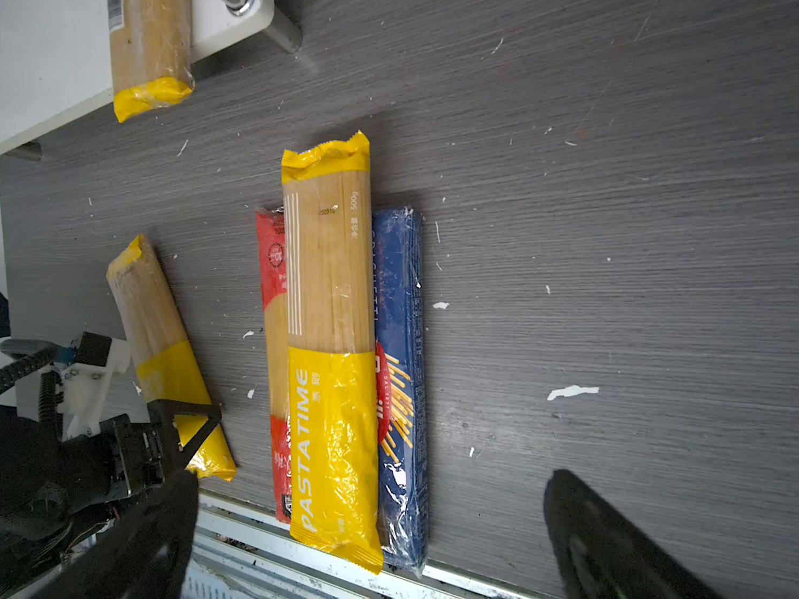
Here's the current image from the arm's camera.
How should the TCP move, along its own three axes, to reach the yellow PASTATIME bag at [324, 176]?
left 4.8 cm; up 3.1 cm; forward 22.4 cm
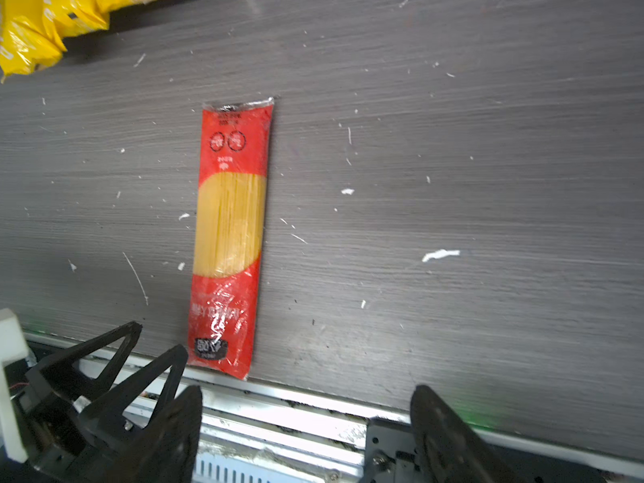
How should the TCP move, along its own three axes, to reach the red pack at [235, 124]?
left 9.1 cm; up 6.3 cm; forward 26.5 cm
